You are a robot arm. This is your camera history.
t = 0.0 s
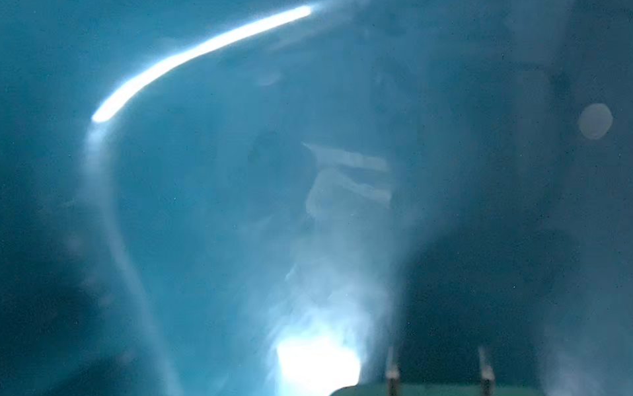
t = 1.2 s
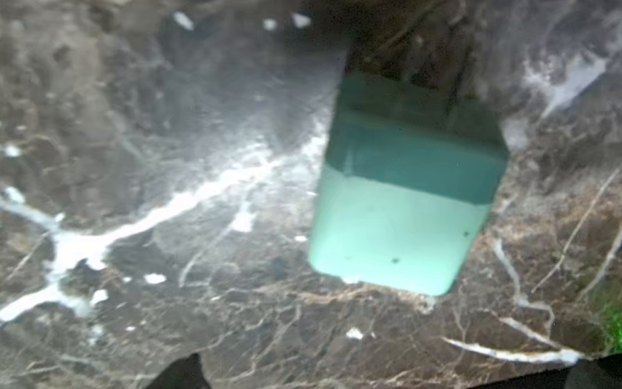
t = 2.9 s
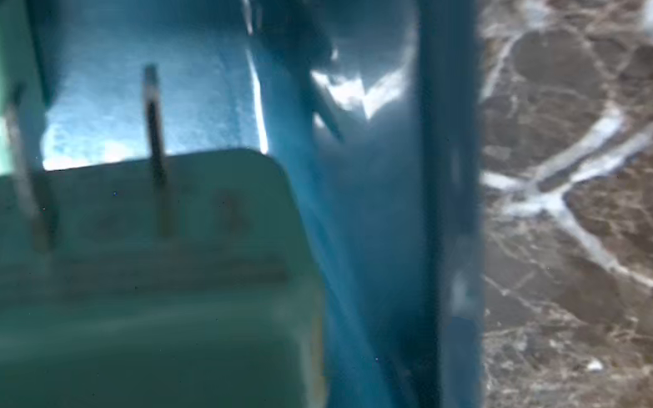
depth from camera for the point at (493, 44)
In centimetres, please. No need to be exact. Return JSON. {"answer_cm": 13}
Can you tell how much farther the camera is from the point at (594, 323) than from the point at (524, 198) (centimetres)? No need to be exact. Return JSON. {"answer_cm": 3}
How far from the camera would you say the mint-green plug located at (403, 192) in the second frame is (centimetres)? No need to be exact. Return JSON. {"answer_cm": 10}
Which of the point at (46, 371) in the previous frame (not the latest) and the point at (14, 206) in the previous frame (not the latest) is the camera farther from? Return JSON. {"answer": "point at (46, 371) in the previous frame (not the latest)"}
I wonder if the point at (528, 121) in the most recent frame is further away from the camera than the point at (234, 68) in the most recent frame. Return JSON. {"answer": true}
